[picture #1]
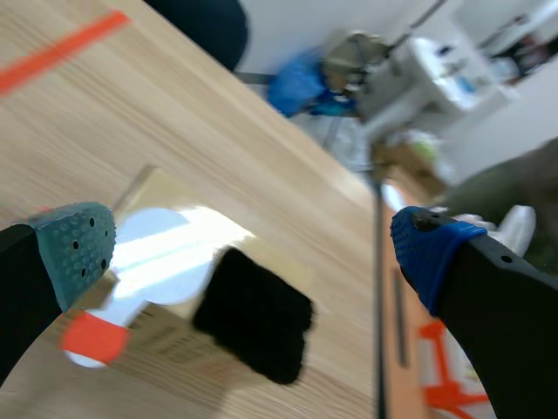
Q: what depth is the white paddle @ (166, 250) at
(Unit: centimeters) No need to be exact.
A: 24 cm
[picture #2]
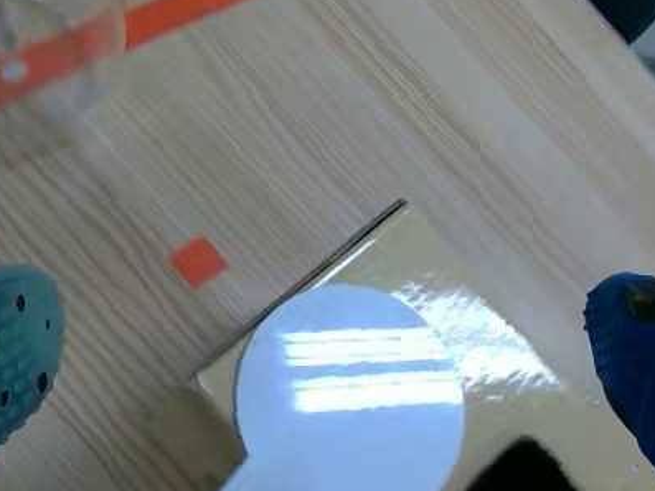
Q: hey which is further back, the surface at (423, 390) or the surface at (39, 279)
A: the surface at (423, 390)
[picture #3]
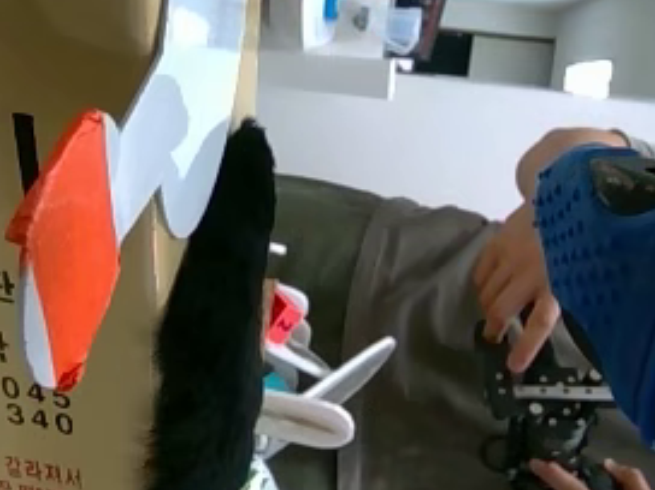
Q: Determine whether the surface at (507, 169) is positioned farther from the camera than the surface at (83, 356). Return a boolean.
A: true
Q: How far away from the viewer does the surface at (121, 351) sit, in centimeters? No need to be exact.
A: 16 cm
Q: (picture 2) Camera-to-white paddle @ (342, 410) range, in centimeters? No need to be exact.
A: 18 cm
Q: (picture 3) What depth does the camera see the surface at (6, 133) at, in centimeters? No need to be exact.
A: 13 cm
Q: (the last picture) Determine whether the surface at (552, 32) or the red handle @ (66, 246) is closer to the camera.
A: the red handle @ (66, 246)
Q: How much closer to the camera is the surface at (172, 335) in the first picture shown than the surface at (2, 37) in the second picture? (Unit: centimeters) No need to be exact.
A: 5 cm
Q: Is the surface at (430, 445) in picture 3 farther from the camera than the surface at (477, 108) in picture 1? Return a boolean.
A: false
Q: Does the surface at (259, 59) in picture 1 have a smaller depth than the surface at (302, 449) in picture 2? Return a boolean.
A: false
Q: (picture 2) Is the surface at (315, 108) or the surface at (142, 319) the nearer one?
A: the surface at (142, 319)
